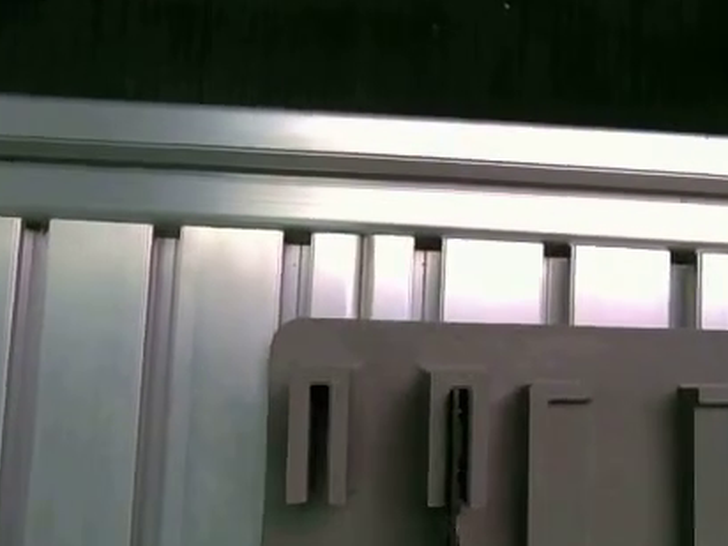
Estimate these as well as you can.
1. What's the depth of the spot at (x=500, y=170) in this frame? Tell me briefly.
From where the picture was taken, the spot at (x=500, y=170) is about 0.216m away.
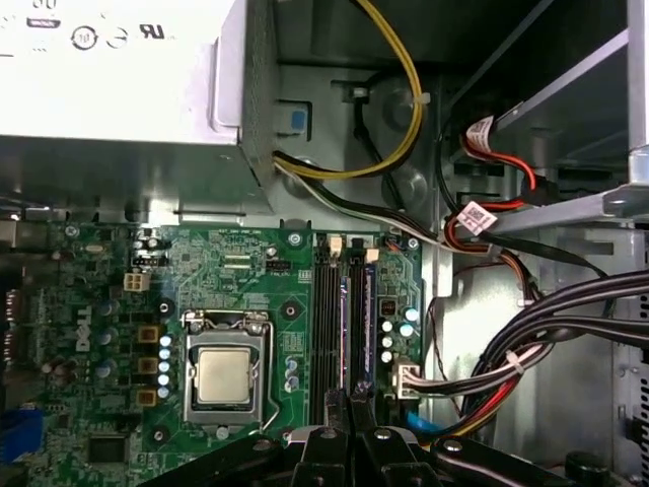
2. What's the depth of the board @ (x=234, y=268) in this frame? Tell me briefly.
From where the picture was taken, the board @ (x=234, y=268) is about 0.242m away.
